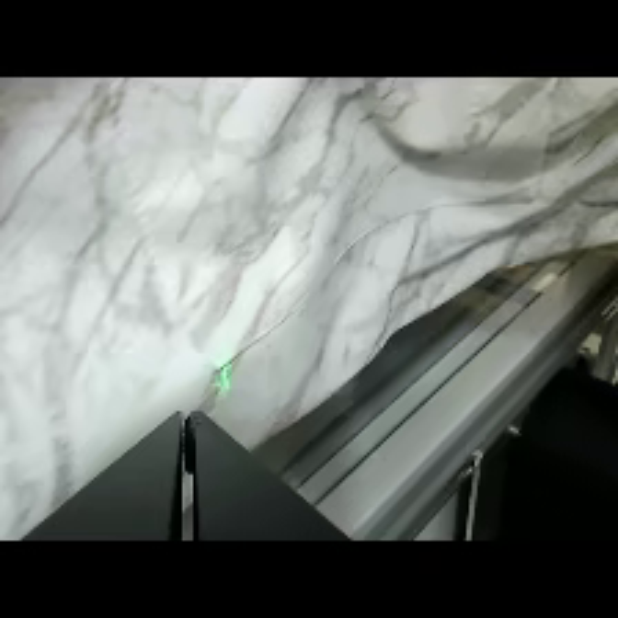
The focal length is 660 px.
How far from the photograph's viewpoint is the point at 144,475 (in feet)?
0.397

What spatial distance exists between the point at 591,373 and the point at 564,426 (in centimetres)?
6.8

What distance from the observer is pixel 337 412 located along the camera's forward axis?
31.6 cm

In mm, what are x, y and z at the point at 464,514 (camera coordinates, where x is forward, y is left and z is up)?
(420, -114, -123)

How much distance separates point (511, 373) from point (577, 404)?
0.043 metres

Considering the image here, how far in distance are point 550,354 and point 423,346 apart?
5.51 inches

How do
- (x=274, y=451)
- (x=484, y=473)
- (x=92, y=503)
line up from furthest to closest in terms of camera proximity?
1. (x=484, y=473)
2. (x=274, y=451)
3. (x=92, y=503)

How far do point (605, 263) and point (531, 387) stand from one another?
0.457 ft

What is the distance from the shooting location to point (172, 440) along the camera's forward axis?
0.141 m

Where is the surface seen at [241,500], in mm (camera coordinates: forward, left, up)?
(112, 7, -30)

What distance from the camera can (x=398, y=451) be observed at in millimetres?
358

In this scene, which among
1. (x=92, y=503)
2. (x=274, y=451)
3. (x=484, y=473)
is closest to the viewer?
(x=92, y=503)

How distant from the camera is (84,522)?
0.103 meters

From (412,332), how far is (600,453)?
154 millimetres

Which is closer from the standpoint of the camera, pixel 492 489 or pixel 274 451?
pixel 274 451

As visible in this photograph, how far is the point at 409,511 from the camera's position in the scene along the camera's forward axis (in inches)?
14.12

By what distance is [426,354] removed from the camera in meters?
0.357

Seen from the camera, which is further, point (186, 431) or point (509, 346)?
point (509, 346)

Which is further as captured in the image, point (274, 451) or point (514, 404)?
point (514, 404)

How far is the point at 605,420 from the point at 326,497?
195mm

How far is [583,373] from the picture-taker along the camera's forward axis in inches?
17.31

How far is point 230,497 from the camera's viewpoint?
113mm

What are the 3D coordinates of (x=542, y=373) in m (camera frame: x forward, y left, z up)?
(0.431, -0.167, -0.034)
